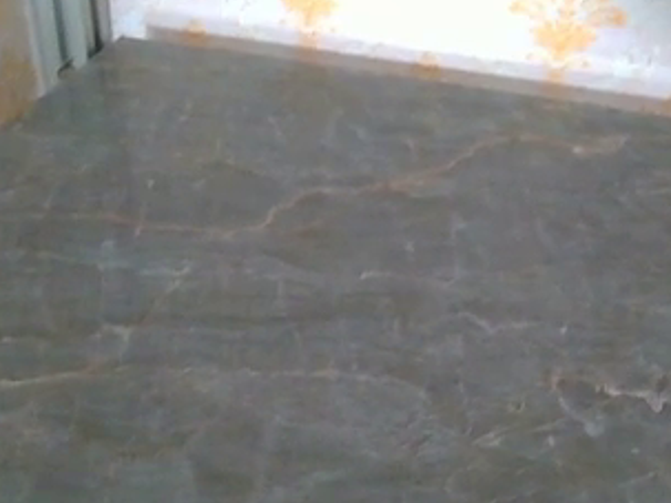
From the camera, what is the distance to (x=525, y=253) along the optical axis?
0.344m

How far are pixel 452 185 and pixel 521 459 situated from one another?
0.522 ft

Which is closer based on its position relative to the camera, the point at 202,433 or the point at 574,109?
the point at 202,433

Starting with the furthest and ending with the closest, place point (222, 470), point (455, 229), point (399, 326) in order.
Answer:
point (455, 229), point (399, 326), point (222, 470)

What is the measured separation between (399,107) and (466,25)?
77 millimetres

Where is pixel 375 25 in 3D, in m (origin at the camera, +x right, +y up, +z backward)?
(0.023, 0.131, -0.504)

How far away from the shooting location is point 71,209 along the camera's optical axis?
14.21 inches

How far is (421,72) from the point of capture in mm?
490

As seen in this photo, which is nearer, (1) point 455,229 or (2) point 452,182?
(1) point 455,229

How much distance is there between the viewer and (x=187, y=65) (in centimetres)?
48.5

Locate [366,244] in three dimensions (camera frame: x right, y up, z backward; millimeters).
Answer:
(12, 3, -345)

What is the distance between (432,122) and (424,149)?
0.029 metres

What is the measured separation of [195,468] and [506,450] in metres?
0.091

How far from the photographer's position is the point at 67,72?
53.9 cm

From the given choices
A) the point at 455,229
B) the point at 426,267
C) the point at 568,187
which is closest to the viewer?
the point at 426,267

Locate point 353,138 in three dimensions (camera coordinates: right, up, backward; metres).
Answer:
(0.009, 0.054, -0.420)

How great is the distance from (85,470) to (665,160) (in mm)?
300

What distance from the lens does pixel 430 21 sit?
49.4 cm

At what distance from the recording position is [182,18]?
537mm

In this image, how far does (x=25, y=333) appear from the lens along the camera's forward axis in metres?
0.296

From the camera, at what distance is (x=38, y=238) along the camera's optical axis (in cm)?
34.3

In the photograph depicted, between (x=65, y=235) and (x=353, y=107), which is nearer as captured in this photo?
(x=65, y=235)

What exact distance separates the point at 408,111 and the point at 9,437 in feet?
0.864
